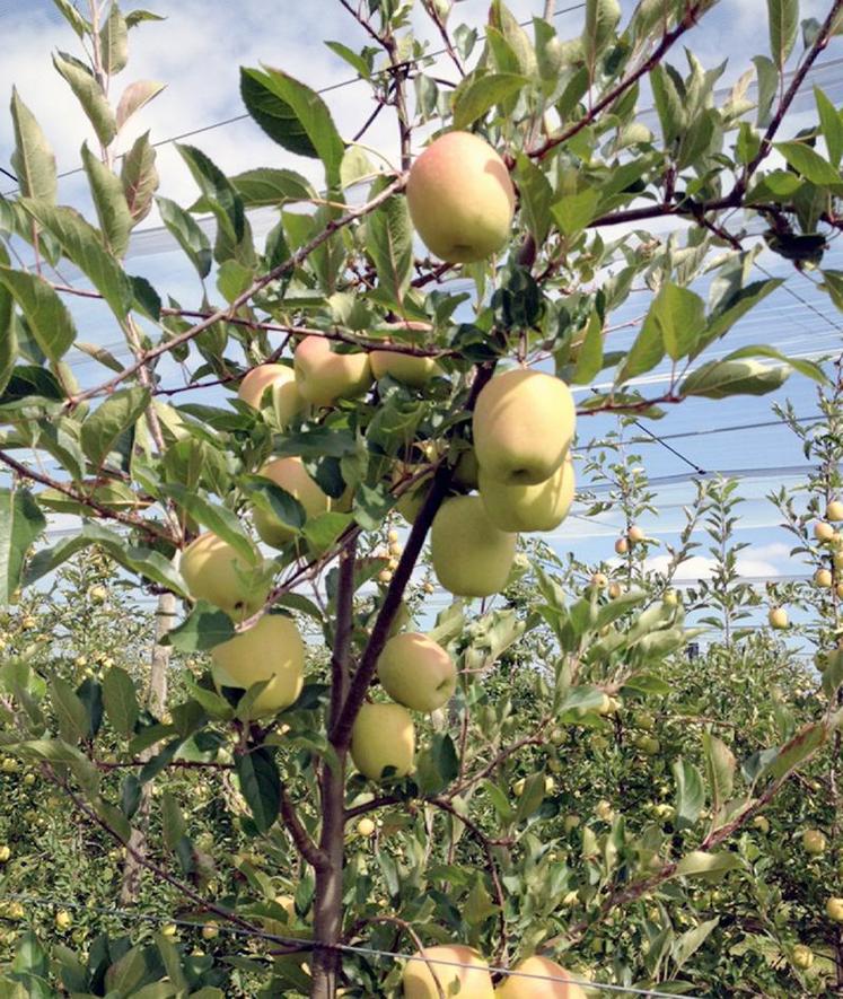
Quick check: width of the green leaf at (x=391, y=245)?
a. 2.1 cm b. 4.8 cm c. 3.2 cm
c.
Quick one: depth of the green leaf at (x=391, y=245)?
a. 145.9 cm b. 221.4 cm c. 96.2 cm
c.
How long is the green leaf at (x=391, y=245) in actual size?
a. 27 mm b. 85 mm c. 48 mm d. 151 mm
b.
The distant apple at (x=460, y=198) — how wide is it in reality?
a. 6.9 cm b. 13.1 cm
a.
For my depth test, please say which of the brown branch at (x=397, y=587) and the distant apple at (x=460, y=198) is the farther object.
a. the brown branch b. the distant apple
a.
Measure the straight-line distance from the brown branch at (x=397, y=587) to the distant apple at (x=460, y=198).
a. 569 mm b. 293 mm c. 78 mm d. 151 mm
b.
